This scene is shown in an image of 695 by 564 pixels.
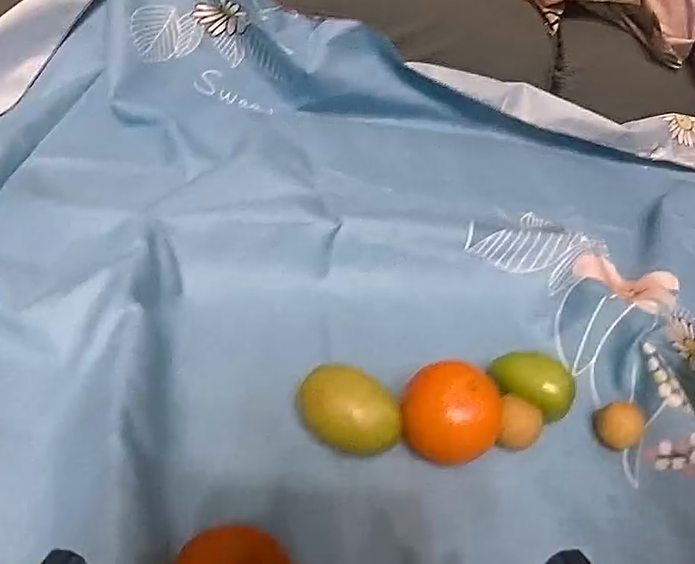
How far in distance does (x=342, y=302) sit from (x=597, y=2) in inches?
23.50

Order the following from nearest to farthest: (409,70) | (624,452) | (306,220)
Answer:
(624,452) < (306,220) < (409,70)

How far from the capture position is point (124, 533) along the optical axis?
15.8 centimetres

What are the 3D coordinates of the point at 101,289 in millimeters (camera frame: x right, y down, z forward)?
(-114, 0, 238)

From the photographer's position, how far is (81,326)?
232mm

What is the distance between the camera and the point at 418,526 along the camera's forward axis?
204 millimetres

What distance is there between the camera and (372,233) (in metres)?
0.32

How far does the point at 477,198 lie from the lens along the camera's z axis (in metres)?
0.45

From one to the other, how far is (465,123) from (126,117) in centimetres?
36.2

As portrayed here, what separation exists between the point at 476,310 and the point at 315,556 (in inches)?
7.46

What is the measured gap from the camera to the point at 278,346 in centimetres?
27.0

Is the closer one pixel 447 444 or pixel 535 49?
pixel 447 444

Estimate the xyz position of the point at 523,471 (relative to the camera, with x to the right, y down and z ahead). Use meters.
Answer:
(0.084, 0.086, 0.237)

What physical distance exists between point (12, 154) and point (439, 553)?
1.309ft

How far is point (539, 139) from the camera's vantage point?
0.61 m

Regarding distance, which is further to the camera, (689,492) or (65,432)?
(689,492)

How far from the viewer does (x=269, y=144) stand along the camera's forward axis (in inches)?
15.97

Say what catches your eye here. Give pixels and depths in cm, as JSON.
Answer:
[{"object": "yellow-green fruit", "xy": [350, 408], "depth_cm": 21.5}, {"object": "blue flowered cloth", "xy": [143, 283], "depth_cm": 24.7}, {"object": "green fruit", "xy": [533, 378], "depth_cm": 25.4}]
